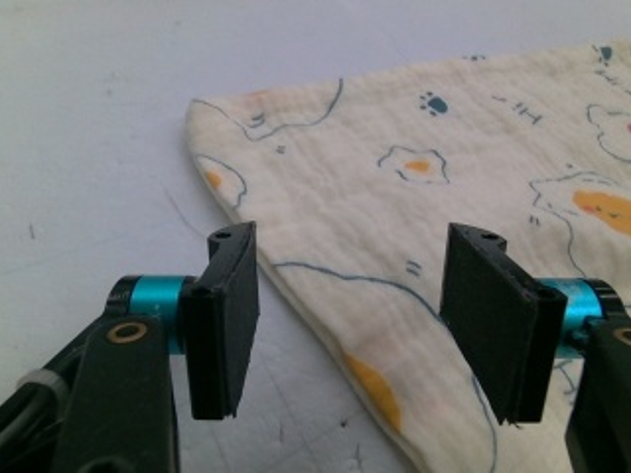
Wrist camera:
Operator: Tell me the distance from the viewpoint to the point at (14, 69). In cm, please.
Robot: Roughly 17.0cm.
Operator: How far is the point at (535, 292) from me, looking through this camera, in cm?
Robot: Roughly 7.1cm.
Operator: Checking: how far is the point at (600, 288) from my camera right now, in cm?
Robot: Roughly 7.7cm.
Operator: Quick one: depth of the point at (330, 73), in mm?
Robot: Roughly 207mm.
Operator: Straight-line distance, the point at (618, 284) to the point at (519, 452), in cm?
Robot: Roughly 8.2cm.
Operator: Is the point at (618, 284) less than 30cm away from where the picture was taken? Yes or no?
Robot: Yes.
